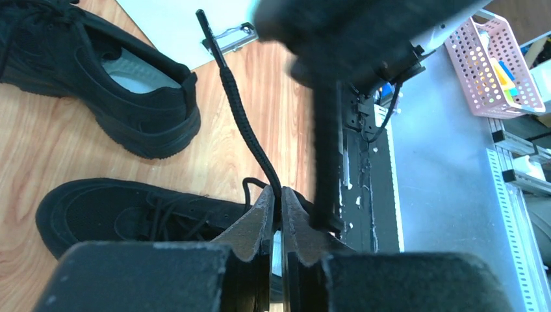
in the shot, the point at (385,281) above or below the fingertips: Below
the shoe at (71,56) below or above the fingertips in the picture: Above
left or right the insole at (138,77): Left
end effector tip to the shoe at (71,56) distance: 21.7 cm
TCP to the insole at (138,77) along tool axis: 17.7 cm
